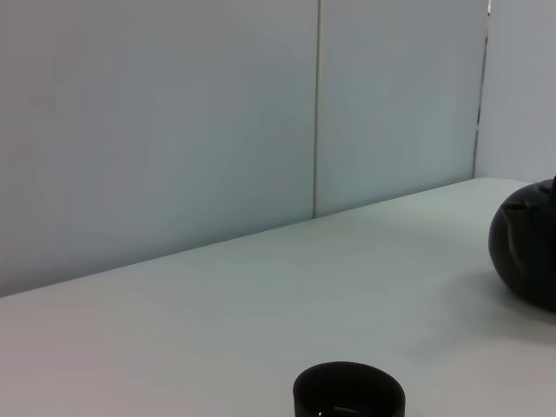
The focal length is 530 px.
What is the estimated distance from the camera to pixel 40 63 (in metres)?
0.414

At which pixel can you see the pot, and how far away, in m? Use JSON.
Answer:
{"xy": [529, 252], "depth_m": 0.361}

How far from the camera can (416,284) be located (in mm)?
451

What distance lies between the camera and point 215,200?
555mm

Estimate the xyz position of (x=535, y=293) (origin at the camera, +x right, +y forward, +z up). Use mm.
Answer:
(189, 384, -60)

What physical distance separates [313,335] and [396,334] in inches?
2.24

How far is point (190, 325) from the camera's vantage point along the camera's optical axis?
37.8 cm

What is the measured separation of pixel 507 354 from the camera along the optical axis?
337mm

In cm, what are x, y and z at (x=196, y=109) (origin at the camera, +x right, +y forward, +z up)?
(-7.3, 51.6, 9.9)

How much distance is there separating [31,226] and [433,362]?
1.073 feet

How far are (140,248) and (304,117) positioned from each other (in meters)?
0.244

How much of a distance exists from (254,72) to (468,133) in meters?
0.488

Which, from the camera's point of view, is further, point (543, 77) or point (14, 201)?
point (543, 77)

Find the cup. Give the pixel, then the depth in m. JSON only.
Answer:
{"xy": [347, 393], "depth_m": 0.273}

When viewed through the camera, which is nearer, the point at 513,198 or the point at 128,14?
the point at 513,198

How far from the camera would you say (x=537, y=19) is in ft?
2.668

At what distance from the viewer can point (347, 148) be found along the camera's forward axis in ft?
2.241

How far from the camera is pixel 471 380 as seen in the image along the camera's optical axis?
308mm

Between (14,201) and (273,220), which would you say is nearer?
(14,201)
